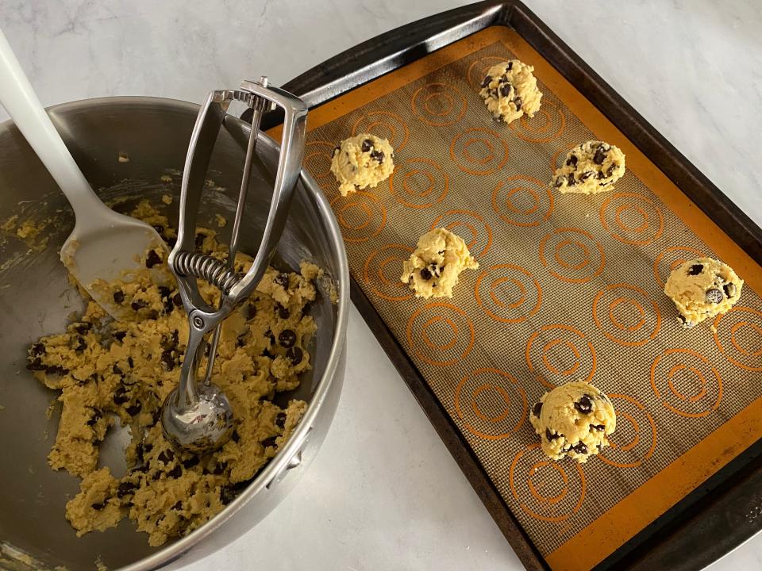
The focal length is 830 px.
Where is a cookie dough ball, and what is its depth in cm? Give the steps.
Pixel: (573, 421)
Opposite edges: (535, 431), (613, 411)
Span in pixels = sqrt((613 - 535)^2 + (431 - 411)^2) = 81 px
Physical span: about 4.6 cm
Depth = focal length * physical span / span in pixels = 830 * 4.6 / 81 = 47.1 cm
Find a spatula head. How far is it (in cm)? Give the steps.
Pixel: (114, 258)
Opposite edges: (61, 253), (164, 262)
Span in pixels = sqrt((164 - 61)^2 + (262 - 253)^2) = 103 px
Physical span: about 6.0 cm
Depth = focal length * physical span / span in pixels = 830 * 6.0 / 103 = 48.3 cm
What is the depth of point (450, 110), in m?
0.58
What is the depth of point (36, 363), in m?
0.47
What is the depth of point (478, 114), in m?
0.58
